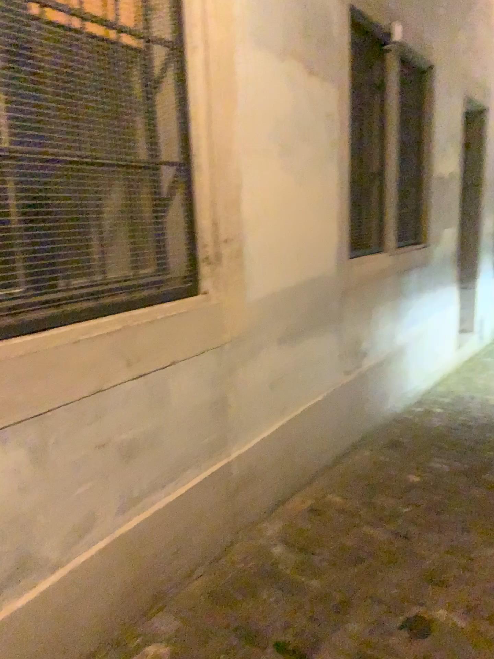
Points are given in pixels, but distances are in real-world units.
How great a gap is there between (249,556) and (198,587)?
0.26 m

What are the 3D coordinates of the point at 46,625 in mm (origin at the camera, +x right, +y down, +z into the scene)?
(-502, 762, 1382)

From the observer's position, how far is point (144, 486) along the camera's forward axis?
1.70 metres

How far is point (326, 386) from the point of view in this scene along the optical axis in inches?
115

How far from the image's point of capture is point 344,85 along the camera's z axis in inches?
114

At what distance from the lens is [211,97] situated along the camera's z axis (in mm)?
1856

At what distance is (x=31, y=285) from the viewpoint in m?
1.48

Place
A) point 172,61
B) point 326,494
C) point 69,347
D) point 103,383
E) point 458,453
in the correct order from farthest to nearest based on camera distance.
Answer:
point 458,453 → point 326,494 → point 172,61 → point 103,383 → point 69,347

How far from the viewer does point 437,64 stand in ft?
14.2

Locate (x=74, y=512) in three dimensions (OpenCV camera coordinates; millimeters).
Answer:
(-456, 506, 1465)

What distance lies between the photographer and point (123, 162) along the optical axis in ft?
5.44

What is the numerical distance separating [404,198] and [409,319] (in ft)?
3.03

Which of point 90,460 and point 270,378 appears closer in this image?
point 90,460

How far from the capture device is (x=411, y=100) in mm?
4094

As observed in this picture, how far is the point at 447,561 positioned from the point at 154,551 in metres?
1.11

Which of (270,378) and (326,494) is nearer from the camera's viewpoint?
(270,378)

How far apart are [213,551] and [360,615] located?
0.58 m

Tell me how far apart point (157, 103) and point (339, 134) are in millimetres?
1324

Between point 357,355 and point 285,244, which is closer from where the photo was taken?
point 285,244

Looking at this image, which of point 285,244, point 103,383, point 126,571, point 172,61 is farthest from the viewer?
point 285,244

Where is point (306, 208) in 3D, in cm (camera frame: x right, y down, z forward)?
(28, -53, 257)

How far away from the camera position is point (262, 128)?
2.18 meters

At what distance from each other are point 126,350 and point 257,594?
3.14 feet
